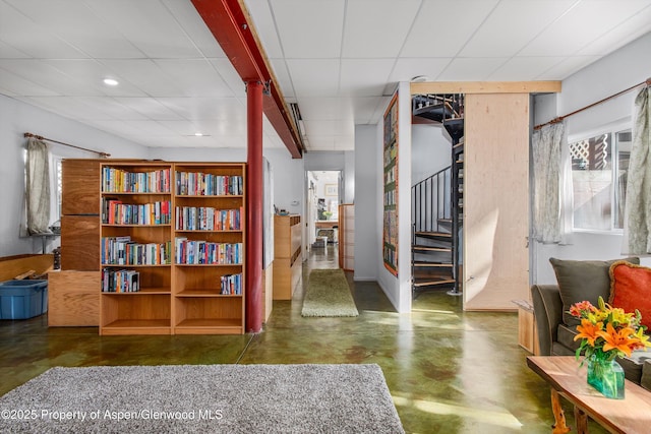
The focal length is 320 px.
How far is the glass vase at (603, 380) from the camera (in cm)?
154.4
